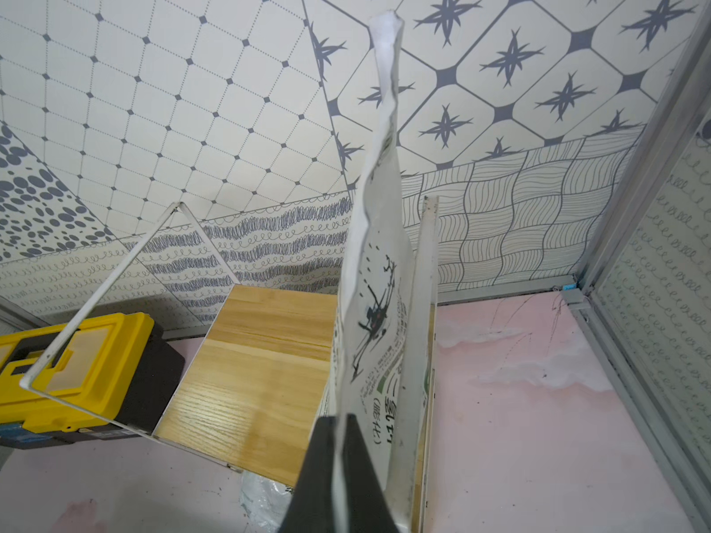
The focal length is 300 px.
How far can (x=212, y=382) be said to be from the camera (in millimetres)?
350

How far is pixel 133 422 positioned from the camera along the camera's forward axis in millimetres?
468

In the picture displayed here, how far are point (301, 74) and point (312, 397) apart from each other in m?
0.335

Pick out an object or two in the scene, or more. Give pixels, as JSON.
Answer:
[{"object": "fertilizer bag", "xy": [376, 300]}]

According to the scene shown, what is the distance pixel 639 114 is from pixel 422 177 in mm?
263

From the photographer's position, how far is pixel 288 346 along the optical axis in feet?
1.186

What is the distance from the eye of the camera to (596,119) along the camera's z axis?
1.289 ft

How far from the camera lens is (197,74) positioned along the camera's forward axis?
324 mm

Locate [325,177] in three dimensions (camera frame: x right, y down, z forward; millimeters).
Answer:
(-46, -120, 425)

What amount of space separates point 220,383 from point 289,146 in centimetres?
29.3

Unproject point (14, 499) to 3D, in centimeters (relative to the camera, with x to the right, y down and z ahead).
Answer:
(-62.7, 40.0, 50.6)

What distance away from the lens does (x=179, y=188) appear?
425mm

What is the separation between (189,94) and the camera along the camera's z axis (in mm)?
337

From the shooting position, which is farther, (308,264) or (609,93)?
(308,264)

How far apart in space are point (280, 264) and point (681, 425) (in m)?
0.638

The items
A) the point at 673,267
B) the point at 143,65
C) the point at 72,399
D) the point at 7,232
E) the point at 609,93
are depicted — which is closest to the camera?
the point at 143,65

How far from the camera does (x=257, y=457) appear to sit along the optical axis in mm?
292
